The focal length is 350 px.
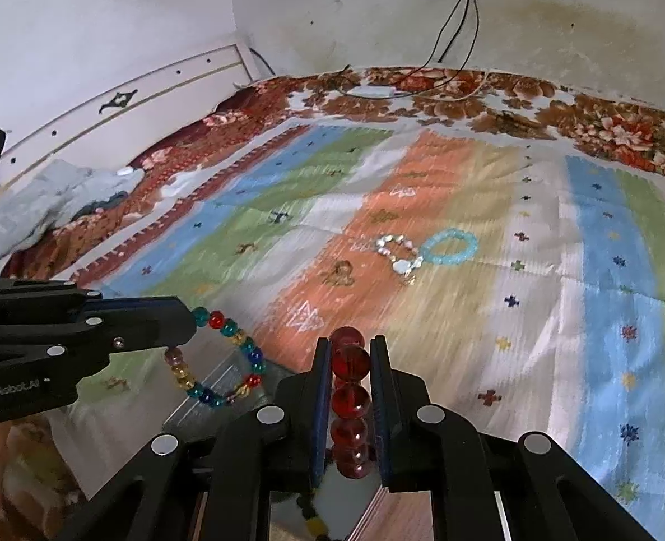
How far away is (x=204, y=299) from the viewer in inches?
15.02

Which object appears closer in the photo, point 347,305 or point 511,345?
point 511,345

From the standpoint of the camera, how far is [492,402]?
9.41 inches

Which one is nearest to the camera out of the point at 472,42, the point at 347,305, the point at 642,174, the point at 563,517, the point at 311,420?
the point at 563,517

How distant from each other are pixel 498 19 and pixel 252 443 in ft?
3.675

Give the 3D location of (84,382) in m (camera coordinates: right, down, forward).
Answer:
(-0.281, 0.125, 0.298)

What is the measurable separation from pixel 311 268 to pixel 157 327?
10.76 inches

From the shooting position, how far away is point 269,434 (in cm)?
7.2

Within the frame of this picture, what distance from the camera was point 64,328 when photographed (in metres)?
0.096

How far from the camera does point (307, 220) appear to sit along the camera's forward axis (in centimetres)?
48.1

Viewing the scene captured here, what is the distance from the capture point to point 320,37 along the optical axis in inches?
40.62

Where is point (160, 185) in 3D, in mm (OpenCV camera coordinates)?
(-384, -185, 681)

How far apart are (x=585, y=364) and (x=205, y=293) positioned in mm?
410

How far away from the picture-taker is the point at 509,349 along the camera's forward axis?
0.900 ft

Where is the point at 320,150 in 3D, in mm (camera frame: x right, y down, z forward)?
(-28, -249, 689)

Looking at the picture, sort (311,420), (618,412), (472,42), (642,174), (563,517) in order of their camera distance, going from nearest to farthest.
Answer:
(563,517), (311,420), (618,412), (642,174), (472,42)

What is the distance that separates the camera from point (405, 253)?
0.399 metres

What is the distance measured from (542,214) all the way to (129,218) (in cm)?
71.3

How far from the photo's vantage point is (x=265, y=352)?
1.026 ft

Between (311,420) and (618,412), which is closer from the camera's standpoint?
(311,420)

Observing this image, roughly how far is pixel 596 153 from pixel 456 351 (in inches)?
24.21

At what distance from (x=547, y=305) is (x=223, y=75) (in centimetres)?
128.1

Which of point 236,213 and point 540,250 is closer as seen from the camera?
point 540,250
